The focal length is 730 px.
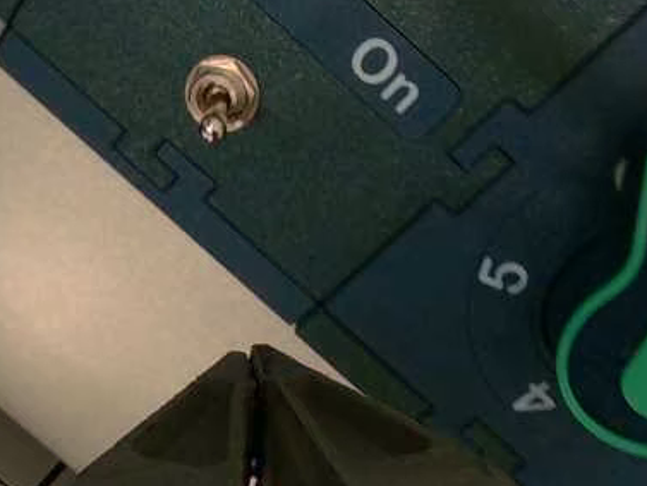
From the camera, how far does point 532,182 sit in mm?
158

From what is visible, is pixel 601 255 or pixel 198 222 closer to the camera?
pixel 601 255

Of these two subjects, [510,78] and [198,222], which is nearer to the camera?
[510,78]

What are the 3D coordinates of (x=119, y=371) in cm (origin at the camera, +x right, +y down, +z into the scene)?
(-8.5, 5.4, 29.6)

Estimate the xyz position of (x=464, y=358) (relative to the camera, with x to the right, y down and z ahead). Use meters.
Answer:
(0.031, 0.027, 0.175)

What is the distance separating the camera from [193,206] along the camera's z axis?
171 millimetres

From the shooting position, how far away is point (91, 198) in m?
0.27

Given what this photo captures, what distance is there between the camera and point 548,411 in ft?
0.58

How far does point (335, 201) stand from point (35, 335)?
18.6cm

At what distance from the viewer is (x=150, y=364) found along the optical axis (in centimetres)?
29.2

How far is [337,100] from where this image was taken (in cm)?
15.7

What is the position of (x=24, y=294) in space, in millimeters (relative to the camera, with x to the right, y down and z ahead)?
(-124, 22, 288)

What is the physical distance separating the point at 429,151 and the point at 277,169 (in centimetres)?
3.3

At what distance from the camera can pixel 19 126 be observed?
0.26 meters

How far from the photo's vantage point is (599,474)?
18.2 cm

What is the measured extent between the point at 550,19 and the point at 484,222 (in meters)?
0.04

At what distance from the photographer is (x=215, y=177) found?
6.59 inches

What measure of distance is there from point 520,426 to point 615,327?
44 mm

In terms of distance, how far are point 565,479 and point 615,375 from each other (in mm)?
45

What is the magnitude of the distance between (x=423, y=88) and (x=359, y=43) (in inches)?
0.62

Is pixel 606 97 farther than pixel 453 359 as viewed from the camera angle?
No
